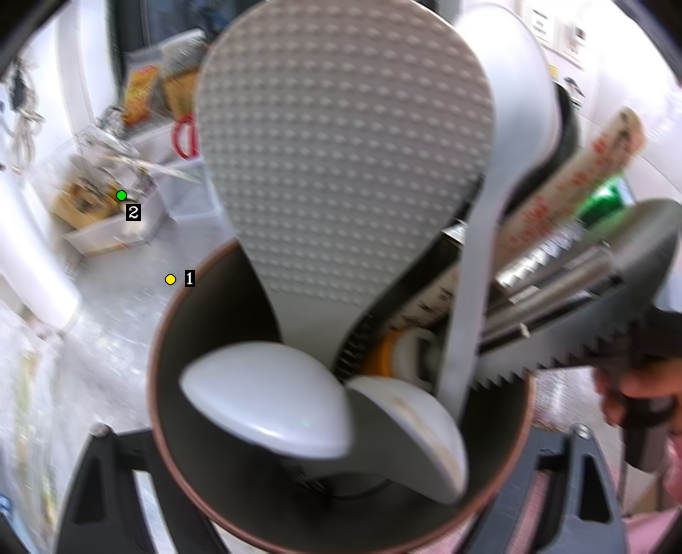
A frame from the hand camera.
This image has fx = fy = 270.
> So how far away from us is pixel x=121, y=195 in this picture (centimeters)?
29.7
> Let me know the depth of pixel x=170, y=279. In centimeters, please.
25.2
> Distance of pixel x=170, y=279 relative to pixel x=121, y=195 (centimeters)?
20.7
